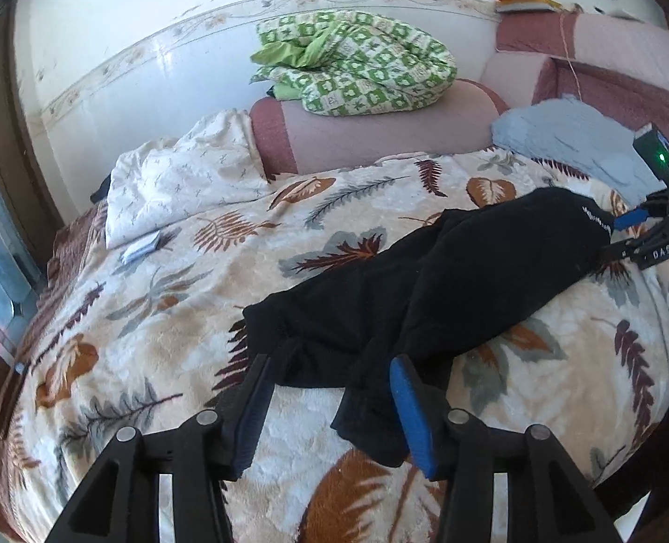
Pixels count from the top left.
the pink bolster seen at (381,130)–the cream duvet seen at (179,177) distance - 488 millimeters.
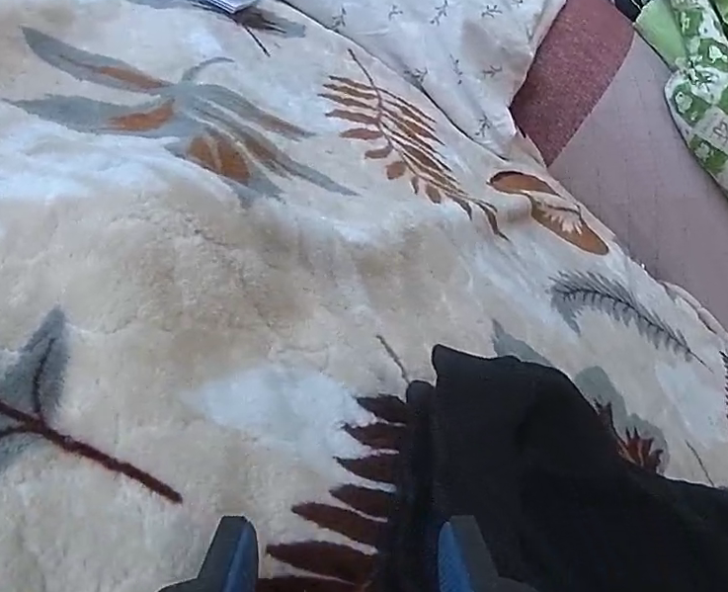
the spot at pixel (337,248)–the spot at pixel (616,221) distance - 500 millimeters.
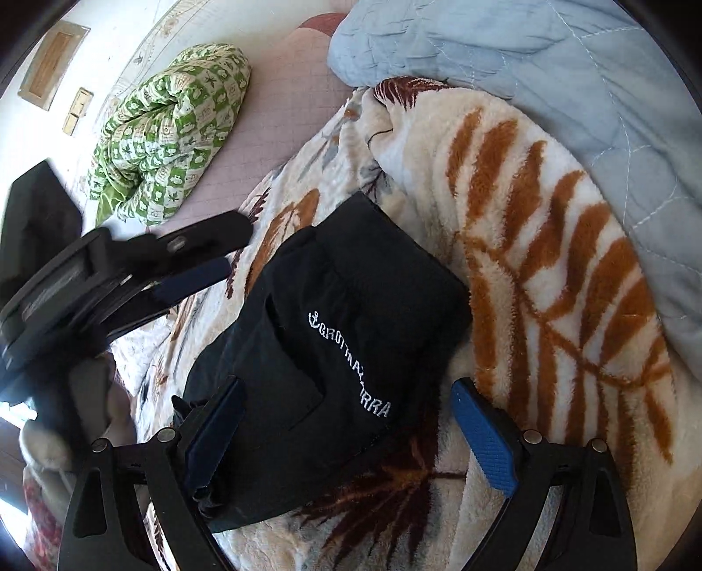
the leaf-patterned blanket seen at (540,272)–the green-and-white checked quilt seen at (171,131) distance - 505 millimeters.
